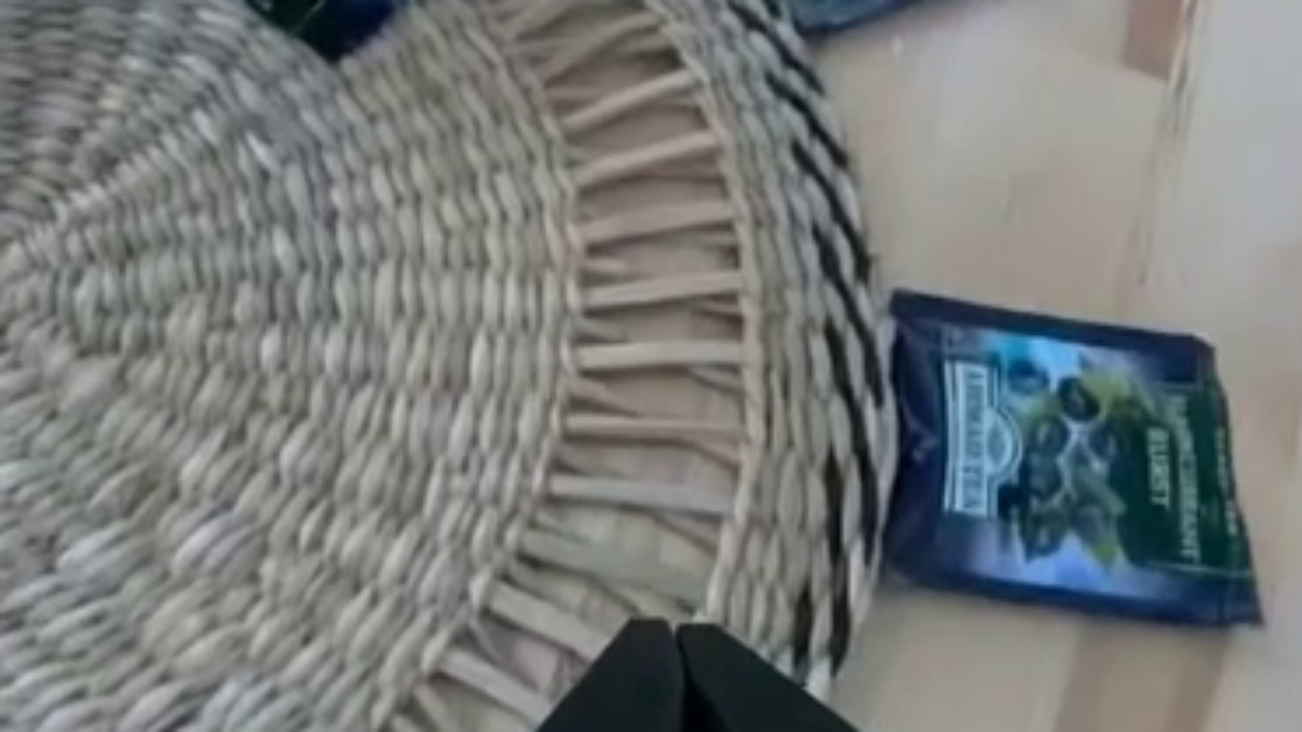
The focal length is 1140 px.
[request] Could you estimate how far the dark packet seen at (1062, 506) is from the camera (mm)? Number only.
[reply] 230
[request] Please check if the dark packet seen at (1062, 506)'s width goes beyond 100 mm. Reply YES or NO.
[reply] NO
